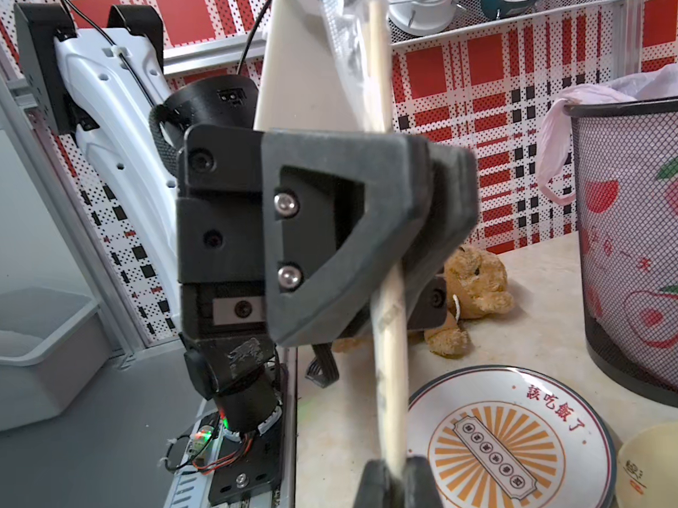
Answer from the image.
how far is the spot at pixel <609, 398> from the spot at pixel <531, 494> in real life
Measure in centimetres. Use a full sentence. Between the spot at pixel <531, 494> and the spot at pixel <609, 398>, the distance is 15.0 cm.
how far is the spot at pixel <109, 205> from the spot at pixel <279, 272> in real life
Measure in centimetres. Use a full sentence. Between the spot at pixel <279, 272> and the spot at pixel <109, 205>, the distance is 67.9 cm.
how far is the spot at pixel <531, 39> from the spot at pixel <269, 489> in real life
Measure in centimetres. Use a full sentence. Between the spot at pixel <269, 489> and the spot at pixel <531, 39>, the distance is 78.5 cm.
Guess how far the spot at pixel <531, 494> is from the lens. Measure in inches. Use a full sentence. In this image, the depth of the spot at pixel <531, 494> is roughly 11.1 in.
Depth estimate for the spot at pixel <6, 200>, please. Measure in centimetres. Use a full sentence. Looking through the camera, the spot at pixel <6, 200> is about 71.0 cm away.
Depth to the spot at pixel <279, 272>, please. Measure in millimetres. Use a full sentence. From the viewpoint of this photo, the spot at pixel <279, 272> is 117 mm away.
